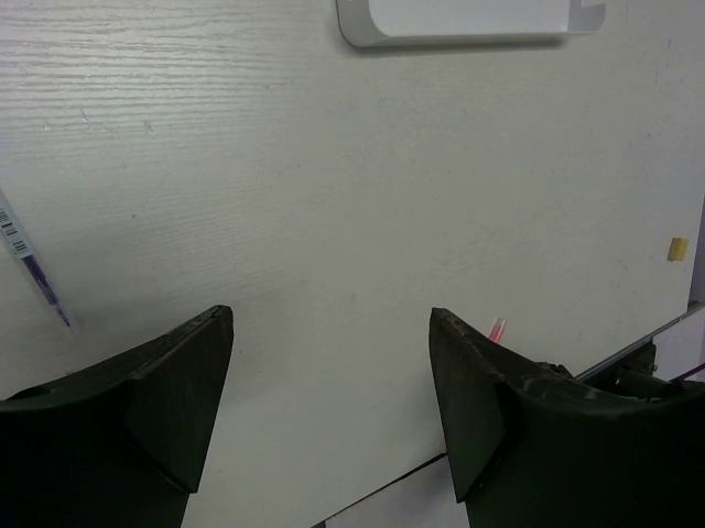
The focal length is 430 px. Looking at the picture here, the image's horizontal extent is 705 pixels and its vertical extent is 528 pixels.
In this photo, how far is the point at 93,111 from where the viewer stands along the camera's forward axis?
0.233 meters

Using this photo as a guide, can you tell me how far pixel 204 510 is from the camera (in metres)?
0.321

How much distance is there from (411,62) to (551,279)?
0.982ft

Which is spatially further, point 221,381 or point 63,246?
point 63,246

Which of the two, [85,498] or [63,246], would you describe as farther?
[63,246]

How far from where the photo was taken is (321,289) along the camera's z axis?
0.334 m

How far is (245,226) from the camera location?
0.291 meters

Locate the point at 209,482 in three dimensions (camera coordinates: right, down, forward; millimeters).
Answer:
(-100, 159, 318)

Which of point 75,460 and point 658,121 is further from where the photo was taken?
point 658,121

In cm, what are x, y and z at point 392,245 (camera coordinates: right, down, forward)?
(4.0, -1.9, 36.1)

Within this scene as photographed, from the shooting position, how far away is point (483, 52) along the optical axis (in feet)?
1.211

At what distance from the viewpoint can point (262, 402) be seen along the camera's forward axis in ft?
1.075

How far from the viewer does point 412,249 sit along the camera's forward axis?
374 millimetres

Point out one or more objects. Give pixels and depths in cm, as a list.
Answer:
- tiny tan eraser block (678, 249): 63.7 cm
- thin pale pen (28, 259): 23.1 cm

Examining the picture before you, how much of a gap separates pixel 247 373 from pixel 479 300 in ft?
0.797

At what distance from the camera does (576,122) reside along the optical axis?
1.501 feet

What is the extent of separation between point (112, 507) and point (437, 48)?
364 millimetres
